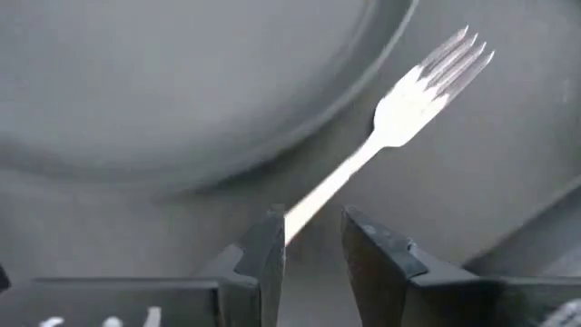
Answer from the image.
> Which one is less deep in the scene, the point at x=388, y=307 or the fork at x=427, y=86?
the point at x=388, y=307
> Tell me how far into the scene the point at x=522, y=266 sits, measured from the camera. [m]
around 0.141 m
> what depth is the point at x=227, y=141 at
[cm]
around 14.1 cm
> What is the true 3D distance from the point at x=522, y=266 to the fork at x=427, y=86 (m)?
around 0.099 m
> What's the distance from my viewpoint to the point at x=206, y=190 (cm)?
around 14.2 cm
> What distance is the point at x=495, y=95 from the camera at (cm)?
around 15.1 cm
